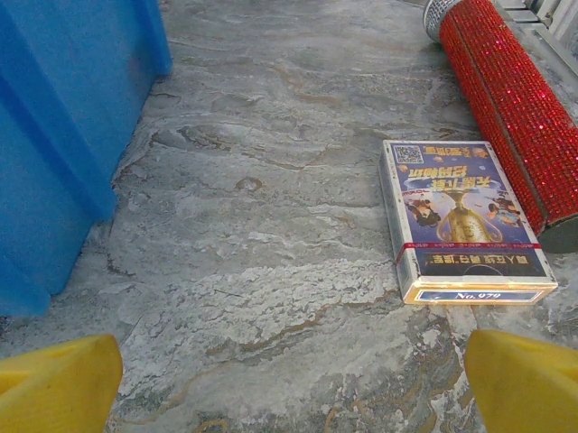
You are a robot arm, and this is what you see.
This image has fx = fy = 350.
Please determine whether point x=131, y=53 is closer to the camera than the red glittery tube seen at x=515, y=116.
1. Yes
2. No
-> 2.
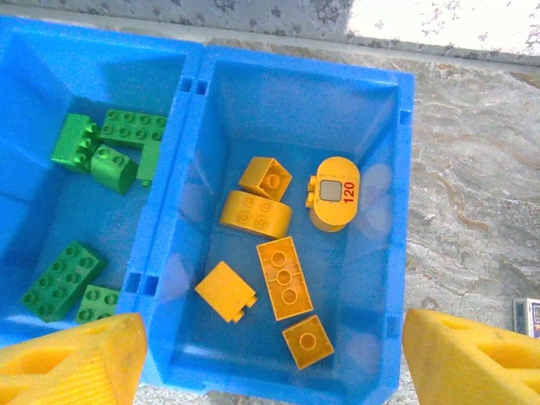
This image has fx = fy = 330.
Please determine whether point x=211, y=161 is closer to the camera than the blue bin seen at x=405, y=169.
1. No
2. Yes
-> 1.
